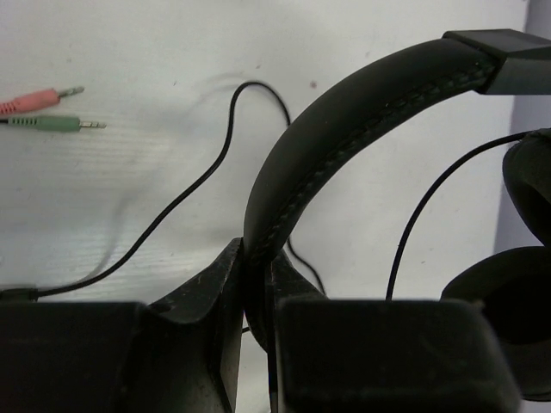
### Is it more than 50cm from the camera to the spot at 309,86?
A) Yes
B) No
B

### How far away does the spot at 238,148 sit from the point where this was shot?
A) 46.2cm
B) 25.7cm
B

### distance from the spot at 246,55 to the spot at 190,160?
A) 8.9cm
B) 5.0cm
A

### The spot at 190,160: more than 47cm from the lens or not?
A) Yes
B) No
B

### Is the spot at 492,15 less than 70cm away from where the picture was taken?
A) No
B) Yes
B

